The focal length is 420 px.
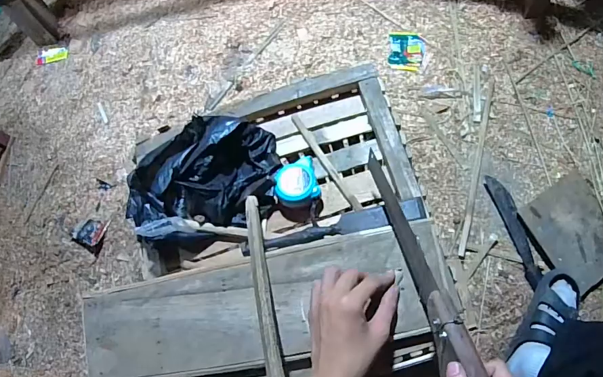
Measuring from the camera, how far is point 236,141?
565 millimetres

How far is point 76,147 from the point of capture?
1.183 metres

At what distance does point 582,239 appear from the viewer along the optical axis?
2.549ft

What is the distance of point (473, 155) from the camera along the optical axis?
937mm

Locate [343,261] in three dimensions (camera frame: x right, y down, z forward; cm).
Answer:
(4.9, 8.5, 48.2)

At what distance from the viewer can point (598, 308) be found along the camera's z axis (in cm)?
72.7

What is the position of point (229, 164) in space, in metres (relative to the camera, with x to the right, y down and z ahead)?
(-0.100, -0.034, 0.570)

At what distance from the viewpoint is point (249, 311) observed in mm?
480

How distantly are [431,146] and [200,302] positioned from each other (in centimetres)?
68.6

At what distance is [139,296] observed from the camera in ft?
1.712

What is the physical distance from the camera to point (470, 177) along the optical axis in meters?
0.912

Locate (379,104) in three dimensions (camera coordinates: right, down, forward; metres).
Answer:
(0.105, -0.119, 0.572)

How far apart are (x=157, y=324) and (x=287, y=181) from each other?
9.79 inches

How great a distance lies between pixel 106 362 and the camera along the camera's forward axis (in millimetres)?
491
